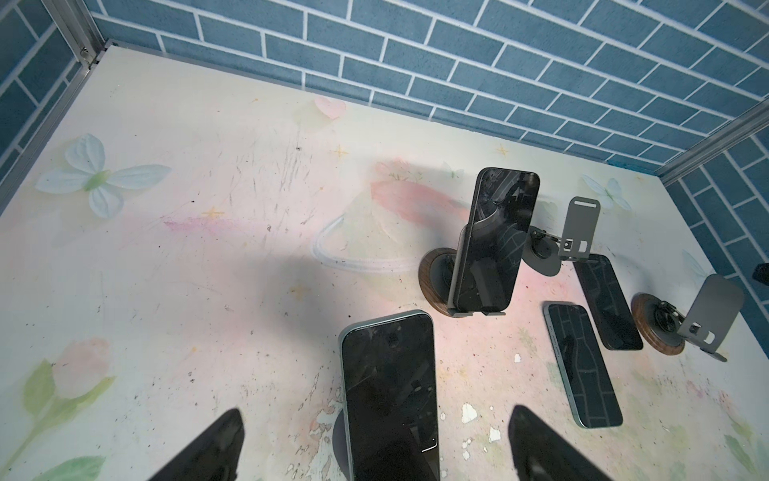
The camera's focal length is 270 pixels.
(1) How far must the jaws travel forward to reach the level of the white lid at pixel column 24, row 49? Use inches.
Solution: no white lid in this image
